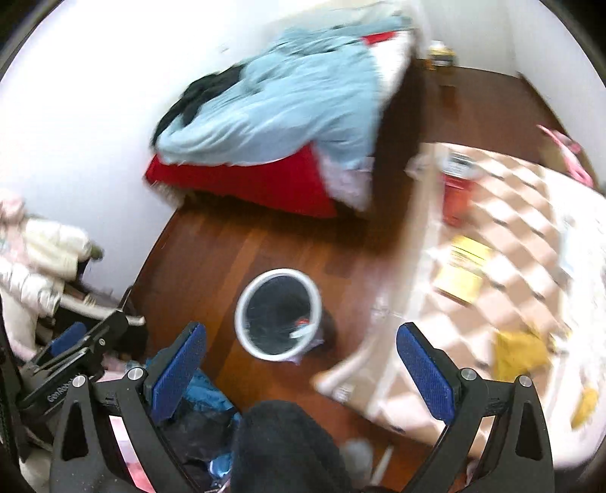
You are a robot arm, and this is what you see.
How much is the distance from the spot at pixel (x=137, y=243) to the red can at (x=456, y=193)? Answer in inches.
They're about 72.9 inches apart.
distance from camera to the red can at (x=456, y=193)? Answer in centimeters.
Roughly 26.8 centimeters.
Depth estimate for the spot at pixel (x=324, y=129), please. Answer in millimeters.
The depth is 529 millimeters.
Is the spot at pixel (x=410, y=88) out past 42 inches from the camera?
yep
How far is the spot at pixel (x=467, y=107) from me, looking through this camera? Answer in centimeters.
I'd say 100.4 centimeters.
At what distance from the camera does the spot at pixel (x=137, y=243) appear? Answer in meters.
1.430 meters.
